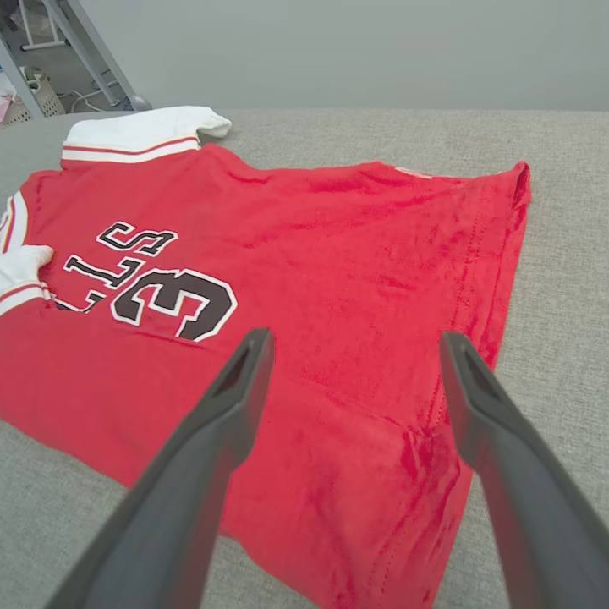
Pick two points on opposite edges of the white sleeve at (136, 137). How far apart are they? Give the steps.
True size ≈ 16.5 cm
Edge pixels: (63, 149), (230, 122)
Size in pixels = √((230 − 63)² + (149 − 122)²) = 169 px
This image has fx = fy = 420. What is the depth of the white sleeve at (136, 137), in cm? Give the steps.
Distance from the camera = focal length × true size ÷ size in pixels = 420 × 16.5 ÷ 169 = 41.0 cm
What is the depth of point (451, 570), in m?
0.163
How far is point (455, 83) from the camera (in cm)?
53.6
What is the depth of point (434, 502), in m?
0.169
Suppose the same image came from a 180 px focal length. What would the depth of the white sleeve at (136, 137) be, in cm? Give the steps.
Distance from the camera = focal length × true size ÷ size in pixels = 180 × 16.5 ÷ 169 = 17.6 cm
